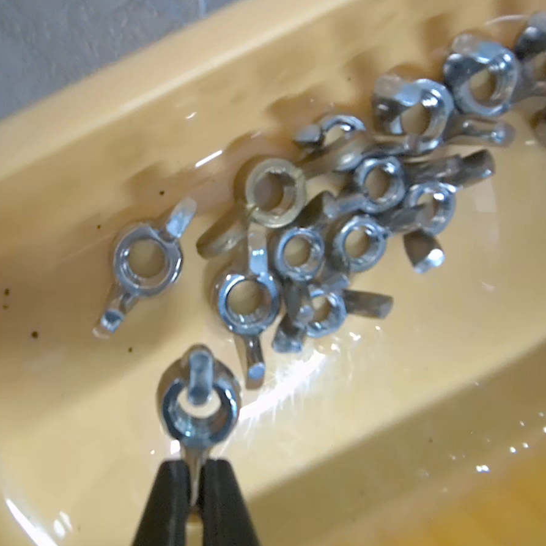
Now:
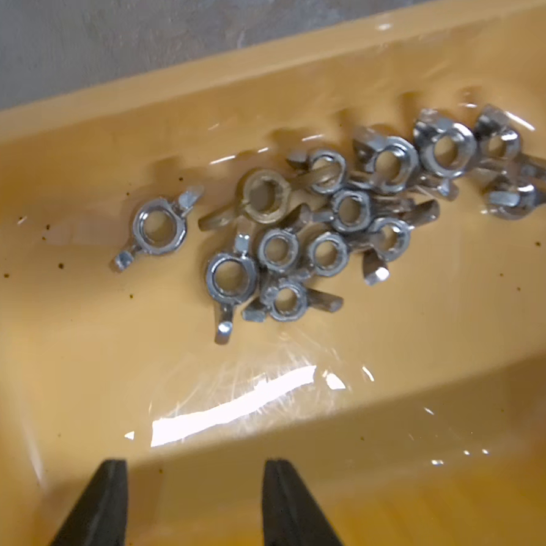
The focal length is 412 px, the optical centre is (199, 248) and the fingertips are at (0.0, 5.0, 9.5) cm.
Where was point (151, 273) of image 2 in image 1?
[149, 317]
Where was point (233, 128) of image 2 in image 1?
[220, 113]
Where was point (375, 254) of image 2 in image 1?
[421, 233]
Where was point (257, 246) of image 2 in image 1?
[274, 254]
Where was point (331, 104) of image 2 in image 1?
[337, 56]
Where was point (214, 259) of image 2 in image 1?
[224, 283]
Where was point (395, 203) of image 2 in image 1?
[437, 165]
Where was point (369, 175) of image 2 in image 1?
[399, 139]
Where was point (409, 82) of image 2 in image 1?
[430, 6]
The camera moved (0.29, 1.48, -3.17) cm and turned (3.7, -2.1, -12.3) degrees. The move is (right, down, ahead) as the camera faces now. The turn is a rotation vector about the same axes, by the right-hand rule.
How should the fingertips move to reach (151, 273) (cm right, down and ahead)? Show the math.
In image 1: (149, 317)
Lens distortion: small
Without the rotation = (149, 317) rotated by (-3.7, 2.1, 12.3) degrees = (147, 333)
Disparity in y = 333 - 273 = 60 px
Pixels from centre = 333 - 248 = 85 px
Depth = (focal length × move down - pixels from centre × move ahead) / disparity = (412 × 1.48 - 85 × (-3.17)) / 60 = (609.76 - (-269.45)) / 60 = 879.21 / 60 = 14.7 cm
Right of the camera = (x - centre x) × depth / focal length = (151 - 199) × 14.7 / 412 = -1.7 cm
Down from the camera = (y - centre y) × depth / focal length = (273 - 248) × 14.7 / 412 = 0.9 cm
Offset = (right, down, depth) - fingertips = (-1.7, 0.9, 14.7) - (0.0, 5.0, 9.5) = (-1.7, -4.1, 5.2) cm
Between the fingers? no
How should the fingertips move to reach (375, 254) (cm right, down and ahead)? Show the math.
In image 1: (421, 233)
Lens distortion: small
Without the rotation = (421, 233) rotated by (-3.7, 2.1, 12.3) degrees = (437, 310)
Disparity in x = 437 - 375 = 62 px
Pixels from centre = 437 - 199 = 238 px
Depth = (focal length × move right - pixels from centre × move ahead) / disparity = (412 × 0.29 - 238 × (-3.17)) / 62 = (119.48 - (-754.46)) / 62 = 873.94 / 62 = 14.1 cm
Right of the camera = (x - centre x) × depth / focal length = (375 - 199) × 14.1 / 412 = 6.0 cm
Down from the camera = (y - centre y) × depth / focal length = (254 - 248) × 14.1 / 412 = 0.2 cm
Offset = (right, down, depth) - fingertips = (6.0, 0.2, 14.1) - (0.0, 5.0, 9.5) = (6.0, -4.8, 4.6) cm
Between the fingers? no
